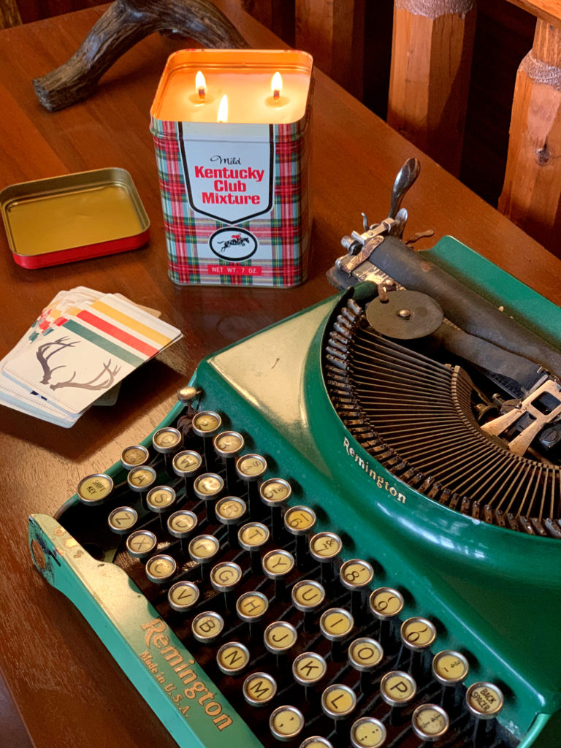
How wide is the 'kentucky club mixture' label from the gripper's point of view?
5.4 cm.

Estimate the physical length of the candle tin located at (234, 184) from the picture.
13.9 cm.

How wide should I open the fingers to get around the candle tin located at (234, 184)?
8.6 cm.

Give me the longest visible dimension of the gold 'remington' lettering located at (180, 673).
6.2 cm.

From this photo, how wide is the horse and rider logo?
2.9 cm.

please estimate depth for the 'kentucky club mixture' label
75.6 cm.

